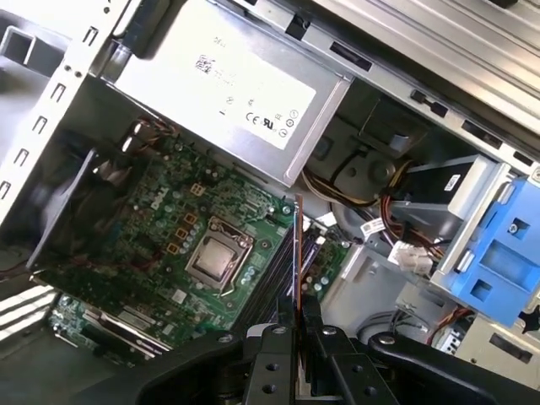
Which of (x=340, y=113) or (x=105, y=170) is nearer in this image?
(x=105, y=170)

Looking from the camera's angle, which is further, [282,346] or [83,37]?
[83,37]

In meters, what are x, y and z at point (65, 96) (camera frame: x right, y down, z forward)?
(-0.121, -0.064, 0.194)

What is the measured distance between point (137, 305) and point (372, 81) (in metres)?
0.282

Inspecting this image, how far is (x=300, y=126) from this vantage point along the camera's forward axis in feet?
0.686

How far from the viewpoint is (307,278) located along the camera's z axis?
345 mm

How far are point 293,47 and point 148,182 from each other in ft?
0.719

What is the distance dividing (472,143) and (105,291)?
1.063 ft

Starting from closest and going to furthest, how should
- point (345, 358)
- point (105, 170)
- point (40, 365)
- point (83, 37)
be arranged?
point (345, 358)
point (83, 37)
point (105, 170)
point (40, 365)

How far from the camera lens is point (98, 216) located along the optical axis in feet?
0.889

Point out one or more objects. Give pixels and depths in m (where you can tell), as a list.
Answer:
- processor (218, 257): 0.351 m
- ram (297, 254)

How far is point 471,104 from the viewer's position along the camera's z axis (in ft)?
0.628

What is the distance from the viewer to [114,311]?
29.2 centimetres

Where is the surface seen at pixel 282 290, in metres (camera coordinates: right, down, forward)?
(0.012, 0.089, 0.351)

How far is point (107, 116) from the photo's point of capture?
0.244 metres

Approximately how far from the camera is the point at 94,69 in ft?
0.652

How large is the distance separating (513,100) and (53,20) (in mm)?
509

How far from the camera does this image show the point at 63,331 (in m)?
0.358
